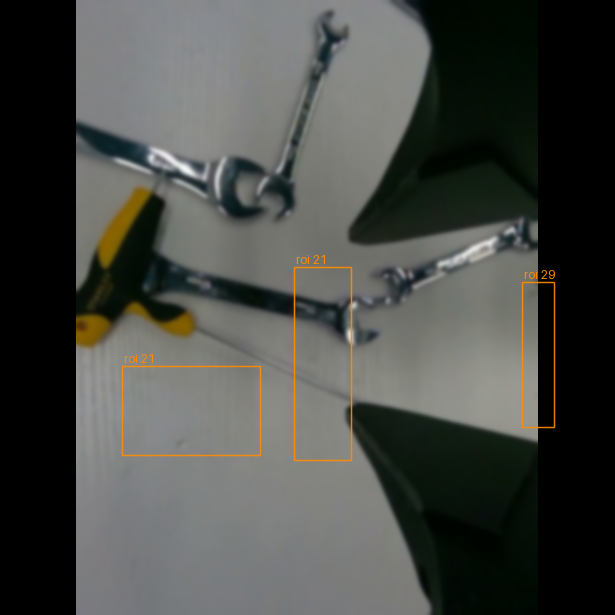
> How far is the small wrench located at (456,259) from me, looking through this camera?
255 millimetres
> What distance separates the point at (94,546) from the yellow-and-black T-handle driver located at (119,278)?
131 millimetres
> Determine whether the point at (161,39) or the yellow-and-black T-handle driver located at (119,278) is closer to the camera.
the yellow-and-black T-handle driver located at (119,278)
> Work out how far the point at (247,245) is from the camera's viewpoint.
209 millimetres
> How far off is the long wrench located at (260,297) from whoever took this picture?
211 millimetres
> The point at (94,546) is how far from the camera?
180 millimetres
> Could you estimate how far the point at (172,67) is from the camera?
200 millimetres
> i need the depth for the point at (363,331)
231 millimetres
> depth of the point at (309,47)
226 millimetres
